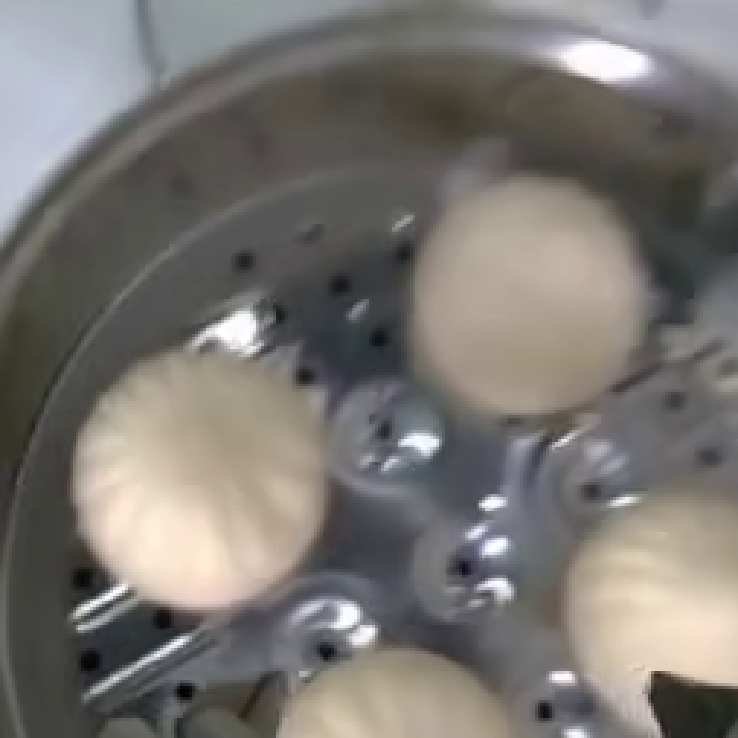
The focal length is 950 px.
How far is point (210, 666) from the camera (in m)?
0.294
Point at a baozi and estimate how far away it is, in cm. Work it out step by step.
Position in the image: (204, 483)
Edge pixels: (72, 454), (325, 509)
Apparent span = sqrt((325 - 72)^2 + (509 - 454)^2) = 259 px
True span ≈ 7.3 cm
Depth = focal length * true span / apparent span = 950 * 7.3 / 259 = 26.8 cm
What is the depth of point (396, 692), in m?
0.276
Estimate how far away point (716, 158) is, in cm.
28.7
